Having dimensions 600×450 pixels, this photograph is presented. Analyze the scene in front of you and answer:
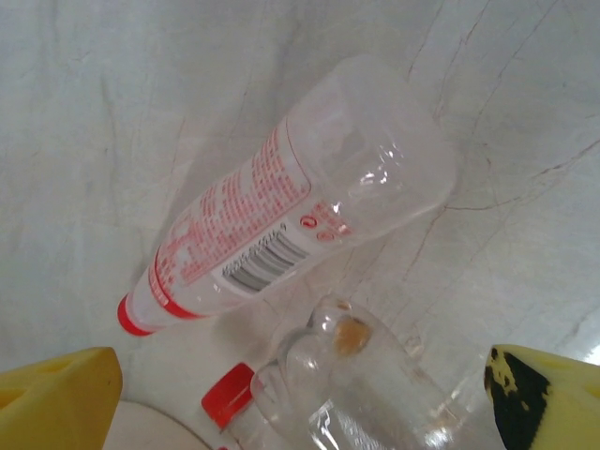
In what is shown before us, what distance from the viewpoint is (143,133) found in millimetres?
222

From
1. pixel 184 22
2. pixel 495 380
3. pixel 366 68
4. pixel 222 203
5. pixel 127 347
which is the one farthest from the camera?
pixel 127 347

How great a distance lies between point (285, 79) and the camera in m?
0.175

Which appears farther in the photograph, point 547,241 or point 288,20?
point 288,20

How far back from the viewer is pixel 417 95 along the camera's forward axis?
5.93 inches

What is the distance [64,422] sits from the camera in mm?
73

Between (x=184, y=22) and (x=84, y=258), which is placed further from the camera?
(x=84, y=258)

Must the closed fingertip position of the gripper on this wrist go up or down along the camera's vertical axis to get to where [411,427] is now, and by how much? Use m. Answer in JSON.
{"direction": "down", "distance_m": 0.062}

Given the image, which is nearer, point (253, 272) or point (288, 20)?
point (253, 272)

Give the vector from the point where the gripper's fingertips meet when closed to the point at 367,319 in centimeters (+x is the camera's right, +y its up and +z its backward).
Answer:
(3.4, -1.0, -8.7)

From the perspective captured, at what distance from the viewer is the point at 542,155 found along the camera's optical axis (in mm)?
135

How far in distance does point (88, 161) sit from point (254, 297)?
173mm

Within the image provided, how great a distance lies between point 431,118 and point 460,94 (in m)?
0.014

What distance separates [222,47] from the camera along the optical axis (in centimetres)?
18.6

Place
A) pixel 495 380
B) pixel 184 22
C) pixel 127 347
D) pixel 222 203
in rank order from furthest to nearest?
pixel 127 347 > pixel 184 22 > pixel 222 203 > pixel 495 380

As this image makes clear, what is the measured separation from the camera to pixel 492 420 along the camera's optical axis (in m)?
0.163

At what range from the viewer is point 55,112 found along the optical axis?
0.254 metres

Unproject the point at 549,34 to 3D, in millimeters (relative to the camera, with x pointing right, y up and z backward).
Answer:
(89, 67, -127)

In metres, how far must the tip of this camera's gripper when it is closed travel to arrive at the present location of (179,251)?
0.082

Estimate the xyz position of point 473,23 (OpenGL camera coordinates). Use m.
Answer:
(0.067, 0.076, -0.137)

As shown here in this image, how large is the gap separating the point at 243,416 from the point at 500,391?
0.445 feet

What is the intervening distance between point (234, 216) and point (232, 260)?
18 mm

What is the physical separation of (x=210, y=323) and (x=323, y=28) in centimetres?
17.5

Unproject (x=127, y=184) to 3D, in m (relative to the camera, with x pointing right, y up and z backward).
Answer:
(-0.108, 0.027, -0.237)

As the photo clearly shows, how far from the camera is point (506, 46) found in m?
0.133

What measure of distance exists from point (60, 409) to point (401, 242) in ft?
0.444

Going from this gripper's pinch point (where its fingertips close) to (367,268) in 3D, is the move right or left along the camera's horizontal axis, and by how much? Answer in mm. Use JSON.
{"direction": "right", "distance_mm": 33}
